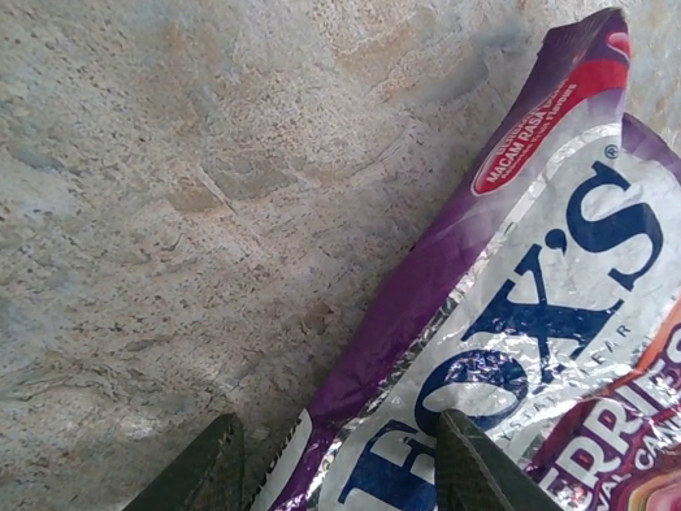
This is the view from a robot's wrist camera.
**Is the surface at 510,170 further away from the camera than the surface at 112,50? Yes or no?**
yes

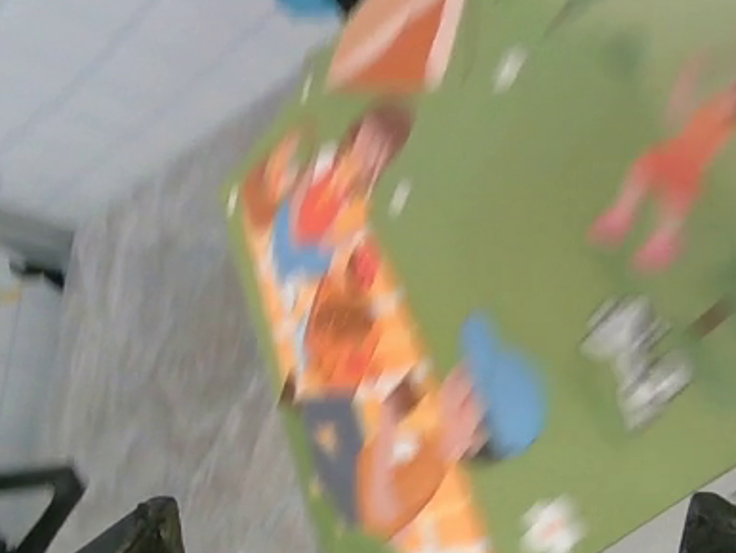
**Is the surface at 323,332 further away from the camera than the surface at 534,199? Yes or no?**
yes

